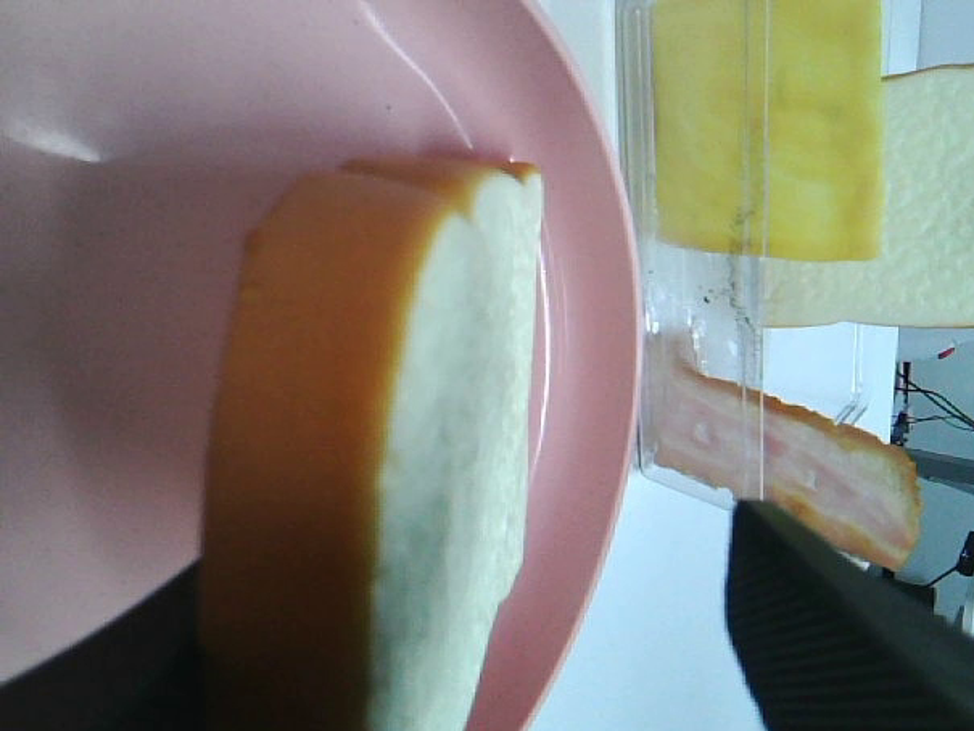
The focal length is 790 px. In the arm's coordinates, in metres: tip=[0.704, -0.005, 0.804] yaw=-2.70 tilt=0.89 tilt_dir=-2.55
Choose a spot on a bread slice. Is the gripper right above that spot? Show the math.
Bread slice: pixel (953, 264)
Going straight down, the gripper lands at: (240, 448)
Offset right in the picture: about 0.272 m
Offset up in the picture: about 0.020 m
Picture right, in the arm's axes = (cos(yaw), sin(yaw)) = (cos(-2.70), sin(-2.70)) = (-0.904, -0.427)
Picture up, in the arm's axes = (-sin(yaw), cos(yaw)) = (0.427, -0.904)
Move = offset right * picture right + offset up * picture up = 0.272 * (-0.904, -0.427) + 0.020 * (0.427, -0.904) = (-0.237, -0.134) m
Goal = tip + move = (0.704, -0.005) + (-0.237, -0.134) = (0.467, -0.139) m
Length of the move = sqrt((-0.237)^2 + (-0.134)^2) = 0.272 m
Lined up (within 0.02 m)? 0.272 >= 0.02, so no
